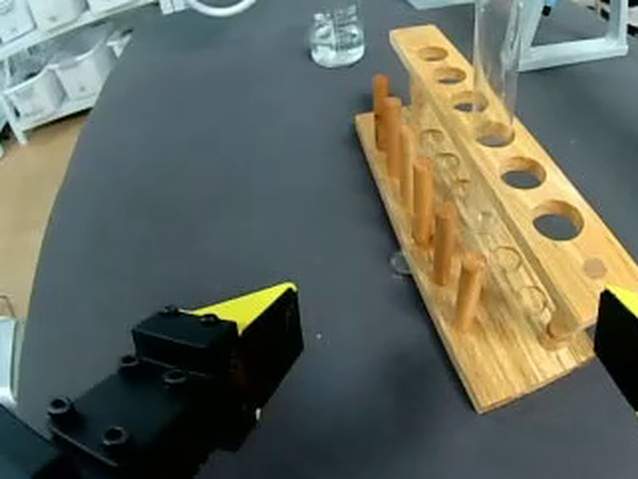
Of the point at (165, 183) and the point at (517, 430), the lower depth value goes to the point at (517, 430).
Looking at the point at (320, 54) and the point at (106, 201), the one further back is the point at (320, 54).
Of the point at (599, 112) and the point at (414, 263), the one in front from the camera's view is the point at (414, 263).
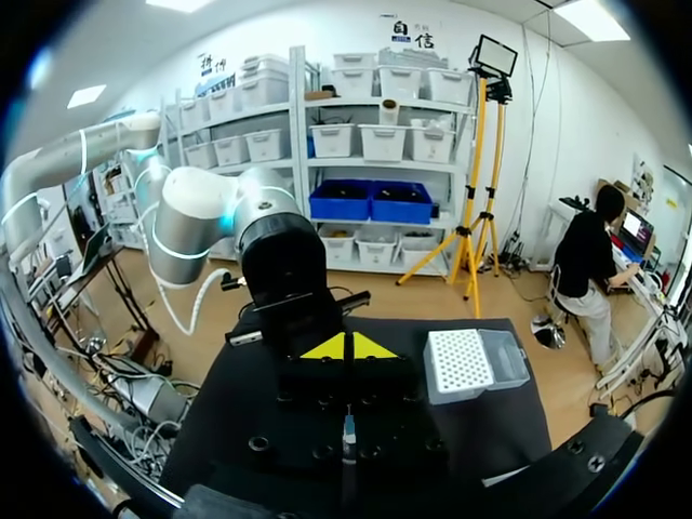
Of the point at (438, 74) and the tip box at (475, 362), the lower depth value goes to the tip box at (475, 362).
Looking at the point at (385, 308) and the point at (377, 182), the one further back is the point at (377, 182).
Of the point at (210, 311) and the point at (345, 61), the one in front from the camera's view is the point at (345, 61).
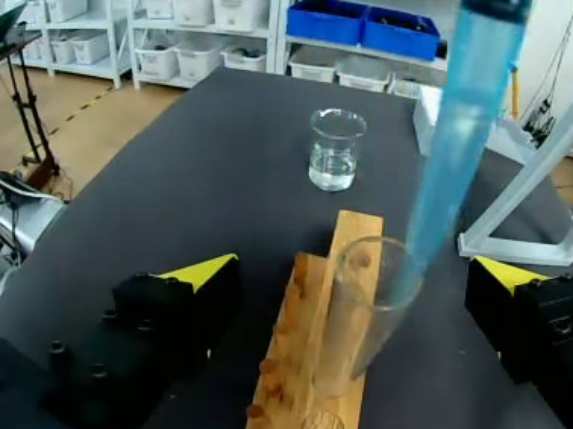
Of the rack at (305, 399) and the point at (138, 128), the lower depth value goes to the rack at (305, 399).
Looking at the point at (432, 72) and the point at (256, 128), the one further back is the point at (432, 72).
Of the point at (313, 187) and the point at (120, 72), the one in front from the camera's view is the point at (313, 187).
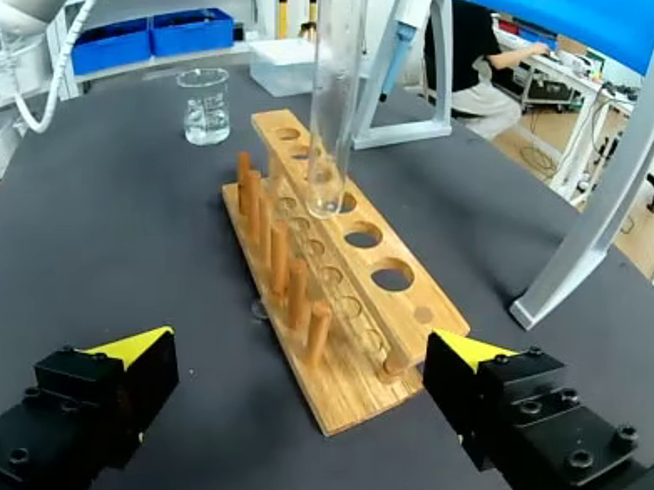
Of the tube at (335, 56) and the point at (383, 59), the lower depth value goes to the tube at (335, 56).
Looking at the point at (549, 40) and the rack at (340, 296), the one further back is the point at (549, 40).
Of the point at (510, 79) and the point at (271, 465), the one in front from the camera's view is the point at (271, 465).
